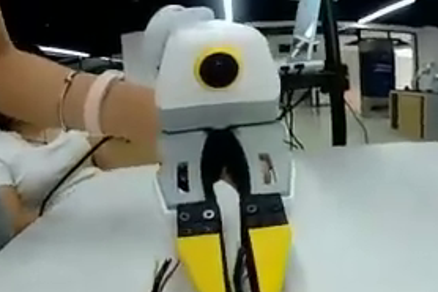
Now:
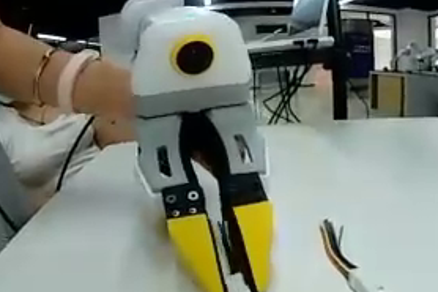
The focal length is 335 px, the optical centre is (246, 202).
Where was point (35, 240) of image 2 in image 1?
[1, 266]
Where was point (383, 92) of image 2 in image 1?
[403, 112]
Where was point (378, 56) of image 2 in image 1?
[399, 75]
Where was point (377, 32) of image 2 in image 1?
[398, 51]
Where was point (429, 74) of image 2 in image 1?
out of view
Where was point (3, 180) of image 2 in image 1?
out of view
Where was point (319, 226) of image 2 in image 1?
hidden
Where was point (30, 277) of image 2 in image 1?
out of view
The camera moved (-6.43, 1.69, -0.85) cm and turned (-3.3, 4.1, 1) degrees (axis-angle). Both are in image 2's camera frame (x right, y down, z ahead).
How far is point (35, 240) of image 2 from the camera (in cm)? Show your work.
In image 1: (1, 266)
Lens distortion: too large to triangulate
Depth ≈ 23.4 cm
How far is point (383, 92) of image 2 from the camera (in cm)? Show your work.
In image 1: (403, 112)
Lens distortion: too large to triangulate
Depth ≈ 446.1 cm
